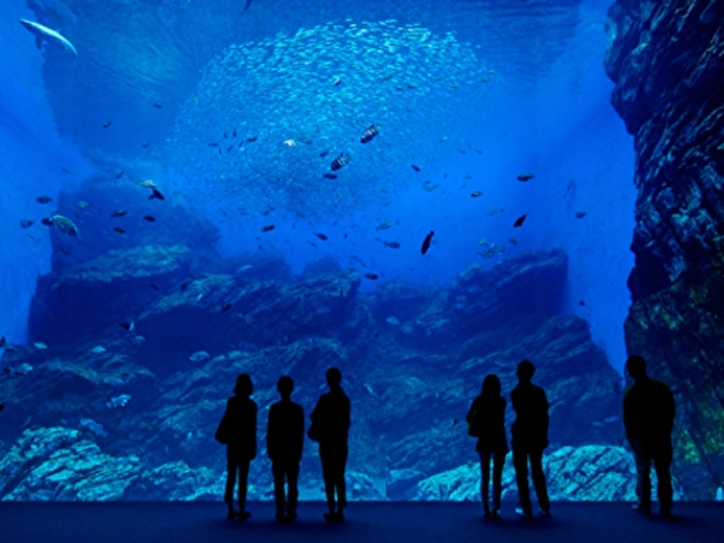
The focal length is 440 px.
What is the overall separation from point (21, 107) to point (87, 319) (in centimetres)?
1998

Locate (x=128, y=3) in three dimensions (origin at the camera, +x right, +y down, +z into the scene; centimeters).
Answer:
(-1176, -1344, 2090)

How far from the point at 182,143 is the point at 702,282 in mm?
38801

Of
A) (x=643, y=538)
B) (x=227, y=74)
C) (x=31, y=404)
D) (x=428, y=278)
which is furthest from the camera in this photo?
(x=428, y=278)

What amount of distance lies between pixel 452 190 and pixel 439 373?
50.4 meters

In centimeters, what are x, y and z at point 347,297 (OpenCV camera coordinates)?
(-95, 156, 2654)

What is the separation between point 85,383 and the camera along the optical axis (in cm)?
1860

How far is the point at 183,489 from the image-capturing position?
1543 cm

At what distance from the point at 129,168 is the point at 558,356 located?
138ft

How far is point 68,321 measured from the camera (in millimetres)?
24438

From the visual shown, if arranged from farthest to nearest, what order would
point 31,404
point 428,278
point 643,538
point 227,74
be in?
point 428,278 > point 227,74 > point 31,404 > point 643,538

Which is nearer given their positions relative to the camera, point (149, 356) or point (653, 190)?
point (653, 190)

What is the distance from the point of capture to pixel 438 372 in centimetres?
2717

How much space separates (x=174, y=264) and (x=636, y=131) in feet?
79.9

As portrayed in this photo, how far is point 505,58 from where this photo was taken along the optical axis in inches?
1028

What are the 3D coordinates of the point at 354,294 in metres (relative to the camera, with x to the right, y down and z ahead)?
(-0.53, 1.43, 27.49)

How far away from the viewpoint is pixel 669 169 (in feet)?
36.4

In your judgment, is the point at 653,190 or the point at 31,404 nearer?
the point at 653,190

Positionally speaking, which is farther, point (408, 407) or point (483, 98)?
point (483, 98)

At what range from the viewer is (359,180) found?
1608 inches

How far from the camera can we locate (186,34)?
77.2 feet

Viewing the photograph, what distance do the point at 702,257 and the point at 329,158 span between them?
1166 inches

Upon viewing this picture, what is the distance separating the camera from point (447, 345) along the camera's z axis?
1183 inches
